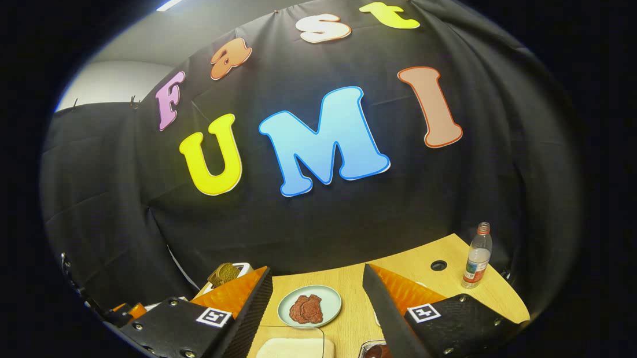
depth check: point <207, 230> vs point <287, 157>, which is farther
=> point <207, 230>
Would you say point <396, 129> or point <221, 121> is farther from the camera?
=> point <221, 121>
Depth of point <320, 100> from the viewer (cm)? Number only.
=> 50.6
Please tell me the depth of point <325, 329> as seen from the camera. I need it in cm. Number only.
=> 32.8
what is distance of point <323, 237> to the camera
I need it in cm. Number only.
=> 57.9
